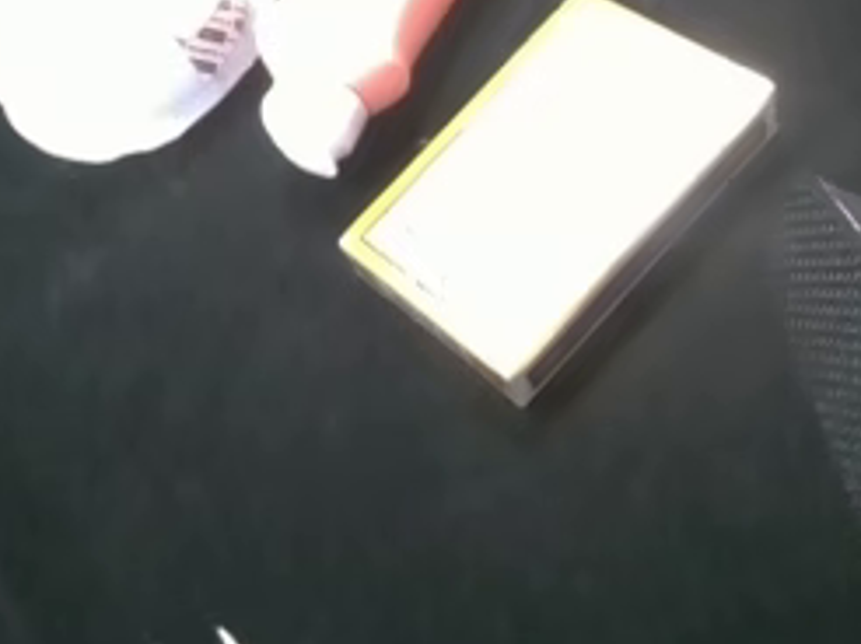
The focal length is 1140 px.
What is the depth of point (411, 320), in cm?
29.6
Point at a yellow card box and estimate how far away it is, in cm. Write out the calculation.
Position in the image: (596, 145)
Edges: (430, 324), (687, 42)
Span in pixels = √((687 - 430)² + (324 - 42)²) = 382 px
Physical span ≈ 9.5 cm
Distance from the camera = focal length · physical span / span in pixels = 1140 · 9.5 / 382 = 28.4 cm
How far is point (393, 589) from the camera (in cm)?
26.7
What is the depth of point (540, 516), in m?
0.261
